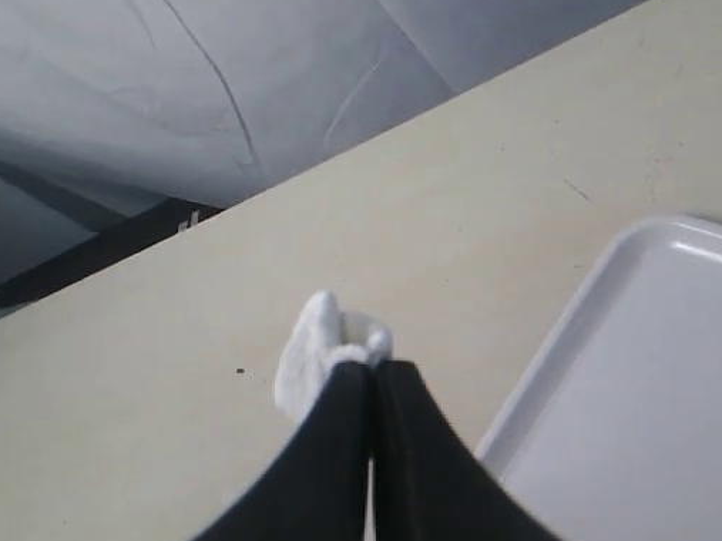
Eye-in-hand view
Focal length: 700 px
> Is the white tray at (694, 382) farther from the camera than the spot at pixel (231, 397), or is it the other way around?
The spot at pixel (231, 397) is further.
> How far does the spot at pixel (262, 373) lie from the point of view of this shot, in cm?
52.0 centimetres, roughly.
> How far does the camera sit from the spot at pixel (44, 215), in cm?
It's 123.7 centimetres away.
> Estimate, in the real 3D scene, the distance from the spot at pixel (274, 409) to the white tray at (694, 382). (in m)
Straight line: 0.274 metres.
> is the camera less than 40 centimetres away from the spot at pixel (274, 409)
no
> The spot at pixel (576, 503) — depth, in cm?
That's 34.0 centimetres.
